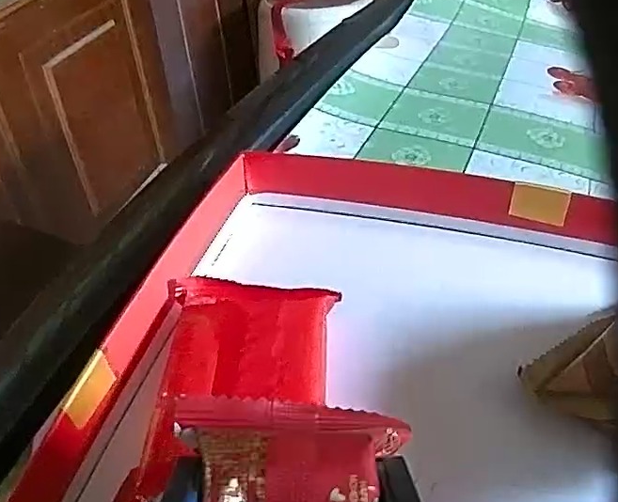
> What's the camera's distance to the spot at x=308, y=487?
102 millimeters.
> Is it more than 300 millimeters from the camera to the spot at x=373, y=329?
No.
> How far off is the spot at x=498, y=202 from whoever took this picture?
234 millimeters.
